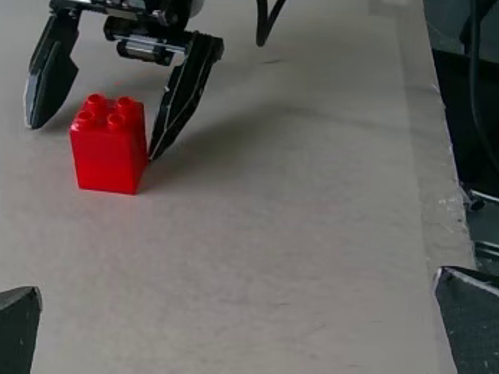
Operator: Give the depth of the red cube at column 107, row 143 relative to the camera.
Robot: around 27.8 centimeters
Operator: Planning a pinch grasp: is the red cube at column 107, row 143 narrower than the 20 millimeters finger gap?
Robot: no
